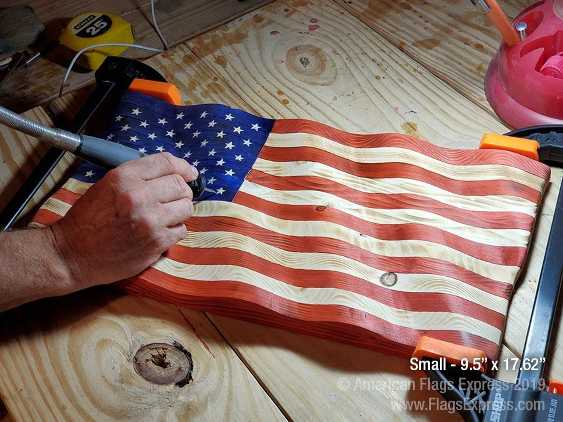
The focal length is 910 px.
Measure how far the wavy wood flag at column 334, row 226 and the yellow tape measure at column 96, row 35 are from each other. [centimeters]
40.7

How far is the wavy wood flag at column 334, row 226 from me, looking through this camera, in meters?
0.773

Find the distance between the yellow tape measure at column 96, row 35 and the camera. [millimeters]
1015

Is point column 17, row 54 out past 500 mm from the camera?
yep

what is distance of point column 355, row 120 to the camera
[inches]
35.2

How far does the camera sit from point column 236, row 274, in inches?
29.4

